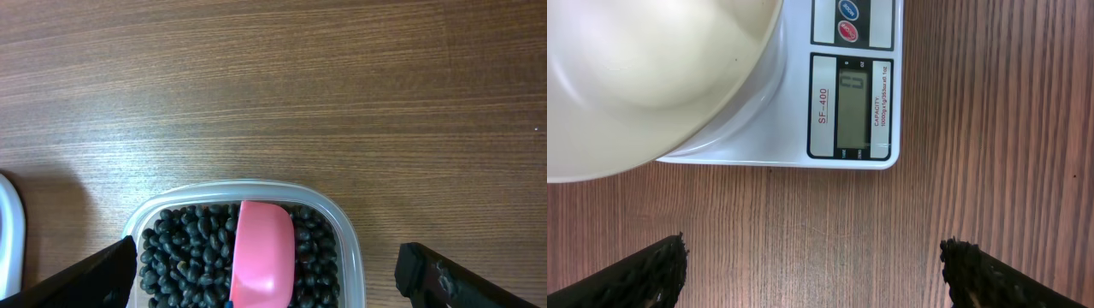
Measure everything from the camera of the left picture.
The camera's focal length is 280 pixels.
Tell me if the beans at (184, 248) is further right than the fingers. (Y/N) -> N
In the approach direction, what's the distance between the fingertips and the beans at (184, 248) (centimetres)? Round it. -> approximately 8 centimetres
